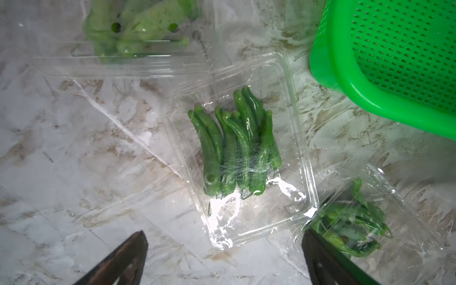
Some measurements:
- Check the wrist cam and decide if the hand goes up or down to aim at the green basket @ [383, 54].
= up
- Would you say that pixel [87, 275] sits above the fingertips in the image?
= Nope.
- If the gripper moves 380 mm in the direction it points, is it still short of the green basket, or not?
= Nope.
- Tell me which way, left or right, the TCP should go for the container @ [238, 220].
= right
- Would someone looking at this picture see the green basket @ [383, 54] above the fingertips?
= Yep.
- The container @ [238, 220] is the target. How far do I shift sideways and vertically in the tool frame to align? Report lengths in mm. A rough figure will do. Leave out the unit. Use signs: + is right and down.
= (20, 116)
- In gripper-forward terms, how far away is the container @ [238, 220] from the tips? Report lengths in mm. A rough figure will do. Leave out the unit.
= 109
